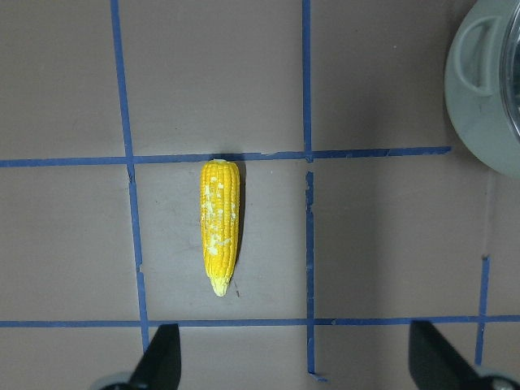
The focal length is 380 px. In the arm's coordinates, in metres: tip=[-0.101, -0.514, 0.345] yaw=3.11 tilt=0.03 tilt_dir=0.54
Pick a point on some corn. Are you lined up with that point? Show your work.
Corn: pixel (219, 174)
Where the gripper would land: (280, 204)
Offset right in the image ~ -0.074 m
Offset up in the image ~ 0.047 m
Image right, in the arm's axes = (cos(yaw), sin(yaw)) = (cos(3.11), sin(3.11)) = (-1.000, 0.032)
Image up, in the arm's axes = (-sin(yaw), cos(yaw)) = (-0.032, -1.000)
Move = offset right * image right + offset up * image up = -0.074 * (-1.000, 0.032) + 0.047 * (-0.032, -1.000) = (0.072, -0.049) m
Goal = tip + move = (-0.101, -0.514) + (0.072, -0.049) = (-0.029, -0.563) m
Length of the move = sqrt(0.072**2 + (-0.049)**2) = 0.087 m
Lined up (within 0.02 m)? 0.087 >= 0.02, so no
